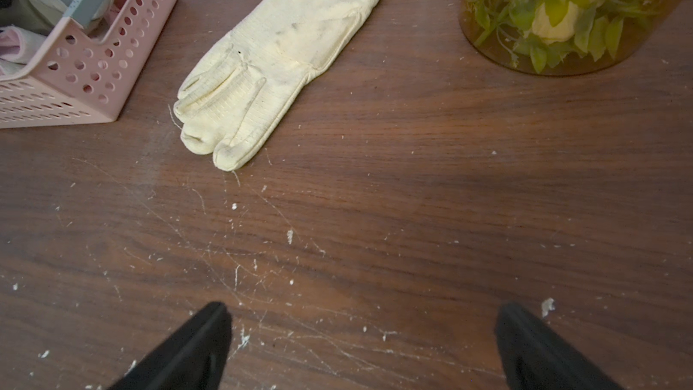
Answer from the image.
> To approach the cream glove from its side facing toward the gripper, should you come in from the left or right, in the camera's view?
right
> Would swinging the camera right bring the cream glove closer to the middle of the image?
no
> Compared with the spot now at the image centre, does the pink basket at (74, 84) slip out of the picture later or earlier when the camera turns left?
later
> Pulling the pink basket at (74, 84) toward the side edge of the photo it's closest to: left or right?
left
